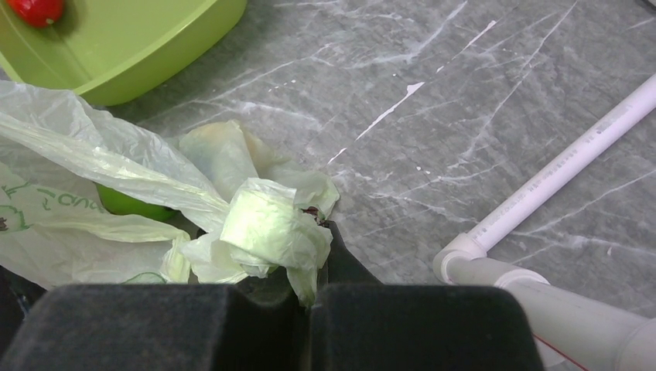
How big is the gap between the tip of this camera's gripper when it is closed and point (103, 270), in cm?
17.4

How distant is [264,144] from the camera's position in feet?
1.234

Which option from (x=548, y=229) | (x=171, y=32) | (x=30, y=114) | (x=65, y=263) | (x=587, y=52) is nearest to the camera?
(x=30, y=114)

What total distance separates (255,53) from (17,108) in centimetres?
26.0

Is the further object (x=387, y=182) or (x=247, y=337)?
(x=387, y=182)

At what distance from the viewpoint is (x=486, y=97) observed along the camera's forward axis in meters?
0.369

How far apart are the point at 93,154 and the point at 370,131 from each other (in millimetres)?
269

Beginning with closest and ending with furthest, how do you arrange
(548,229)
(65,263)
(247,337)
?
1. (247,337)
2. (65,263)
3. (548,229)

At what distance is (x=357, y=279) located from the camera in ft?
0.267

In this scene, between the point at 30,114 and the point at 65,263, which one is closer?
the point at 30,114

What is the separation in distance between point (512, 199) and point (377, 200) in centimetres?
13.4

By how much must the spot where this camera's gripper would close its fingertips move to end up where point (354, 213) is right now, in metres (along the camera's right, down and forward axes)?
(0.028, 0.013, 0.212)

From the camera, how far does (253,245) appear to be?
90 millimetres

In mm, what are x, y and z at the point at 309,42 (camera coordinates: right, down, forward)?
(-30, -167, 395)

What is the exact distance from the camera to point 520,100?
1.200 ft

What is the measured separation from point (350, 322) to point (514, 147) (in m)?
0.383

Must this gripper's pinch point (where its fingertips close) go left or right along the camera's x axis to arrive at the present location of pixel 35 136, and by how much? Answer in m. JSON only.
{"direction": "left", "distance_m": 0.136}

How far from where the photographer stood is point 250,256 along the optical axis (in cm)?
9.3

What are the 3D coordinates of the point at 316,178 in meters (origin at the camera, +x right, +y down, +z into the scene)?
(-0.019, -0.006, 0.363)

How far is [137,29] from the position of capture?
16.25 inches

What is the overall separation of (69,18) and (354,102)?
378mm

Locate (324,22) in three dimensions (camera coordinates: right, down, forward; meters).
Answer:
(-0.011, -0.193, 0.398)

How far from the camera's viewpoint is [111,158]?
15.7 cm

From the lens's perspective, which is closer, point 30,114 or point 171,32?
point 30,114

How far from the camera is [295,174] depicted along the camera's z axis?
14.31 inches

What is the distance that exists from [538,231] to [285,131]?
29.1 cm

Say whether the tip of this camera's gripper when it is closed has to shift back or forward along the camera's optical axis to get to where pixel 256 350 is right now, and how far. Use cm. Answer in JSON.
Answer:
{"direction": "back", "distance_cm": 10.4}
